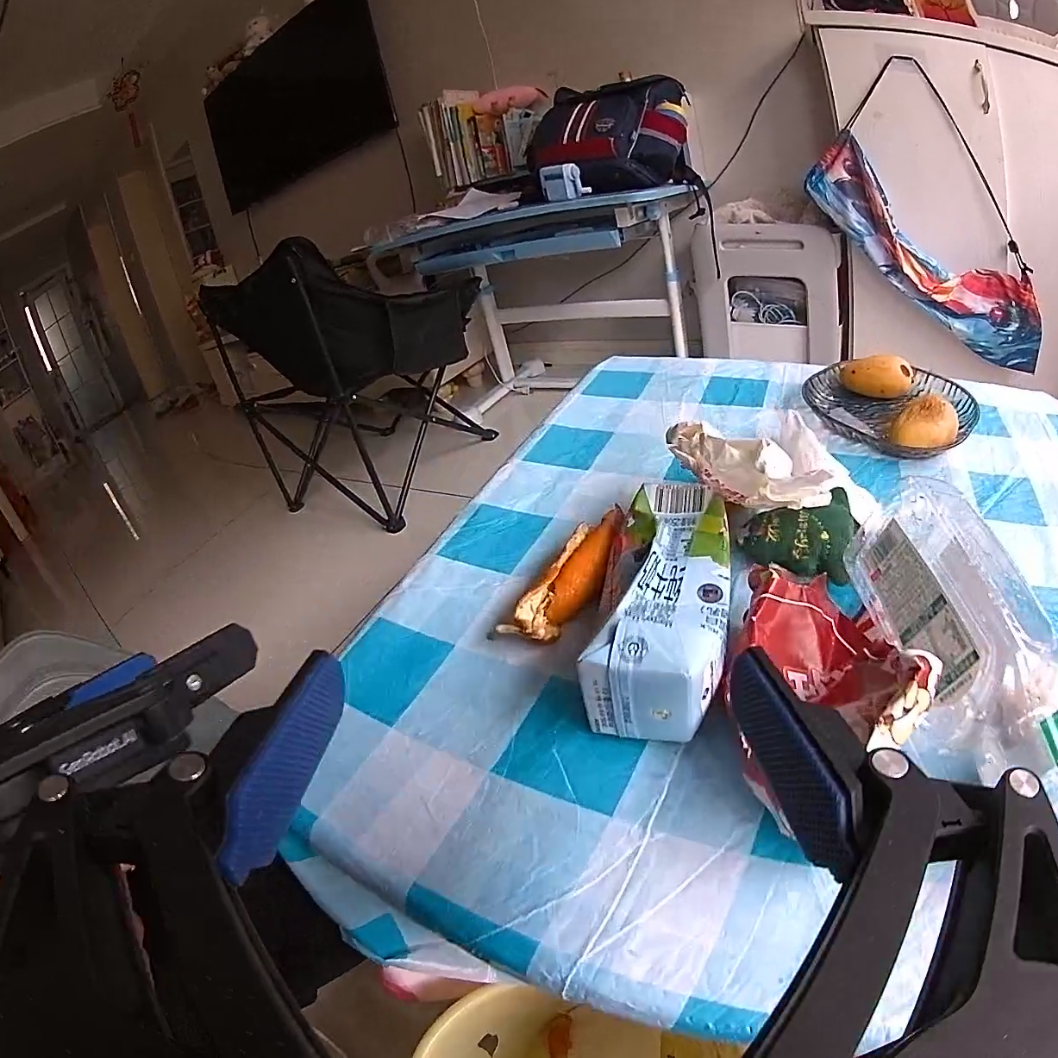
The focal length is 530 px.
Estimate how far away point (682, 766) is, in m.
0.184
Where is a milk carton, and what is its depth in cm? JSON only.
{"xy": [655, 635], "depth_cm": 17.8}
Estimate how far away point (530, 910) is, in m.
0.146
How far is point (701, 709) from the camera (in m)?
0.178
